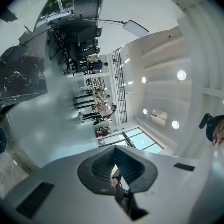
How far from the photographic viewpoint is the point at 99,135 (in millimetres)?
5754

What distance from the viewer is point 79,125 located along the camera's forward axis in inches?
95.76

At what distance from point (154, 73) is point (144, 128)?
5.216 m

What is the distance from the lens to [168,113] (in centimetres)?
432.2

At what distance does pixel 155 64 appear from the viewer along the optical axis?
4431 mm

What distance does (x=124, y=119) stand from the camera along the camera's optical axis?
723.1 centimetres

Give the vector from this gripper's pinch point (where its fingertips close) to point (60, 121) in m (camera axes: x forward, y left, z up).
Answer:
(1.102, 1.105, -0.149)

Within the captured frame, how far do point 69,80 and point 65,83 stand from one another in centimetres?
47.3

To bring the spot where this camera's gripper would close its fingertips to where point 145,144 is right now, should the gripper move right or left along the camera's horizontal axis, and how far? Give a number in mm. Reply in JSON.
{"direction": "right", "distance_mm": 2704}

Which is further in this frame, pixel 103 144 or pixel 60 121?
pixel 103 144

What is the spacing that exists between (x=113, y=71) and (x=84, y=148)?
5987mm

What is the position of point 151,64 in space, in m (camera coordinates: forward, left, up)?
(4.752, -3.574, 4.412)

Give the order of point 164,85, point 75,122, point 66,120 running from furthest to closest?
point 164,85, point 75,122, point 66,120

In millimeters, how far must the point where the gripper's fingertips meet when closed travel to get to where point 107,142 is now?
5955

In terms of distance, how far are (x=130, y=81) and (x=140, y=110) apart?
3.464m

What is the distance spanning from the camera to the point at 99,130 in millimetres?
5989

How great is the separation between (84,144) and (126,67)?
23.709 feet

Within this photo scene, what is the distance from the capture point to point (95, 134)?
5664mm

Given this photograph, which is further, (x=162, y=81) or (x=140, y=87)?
(x=140, y=87)

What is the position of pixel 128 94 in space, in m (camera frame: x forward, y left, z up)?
(6.656, -1.740, 1.803)

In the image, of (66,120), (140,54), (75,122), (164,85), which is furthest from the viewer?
(140,54)

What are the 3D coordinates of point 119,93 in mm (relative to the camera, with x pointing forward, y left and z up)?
(6391, -748, 1795)

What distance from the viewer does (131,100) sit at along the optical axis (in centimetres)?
687.1

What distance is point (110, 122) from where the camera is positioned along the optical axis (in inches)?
304.68

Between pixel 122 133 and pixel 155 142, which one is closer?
pixel 155 142

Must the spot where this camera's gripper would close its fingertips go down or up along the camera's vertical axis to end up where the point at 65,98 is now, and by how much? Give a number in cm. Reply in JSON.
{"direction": "up", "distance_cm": 42.3}

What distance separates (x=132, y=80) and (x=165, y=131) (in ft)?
18.739
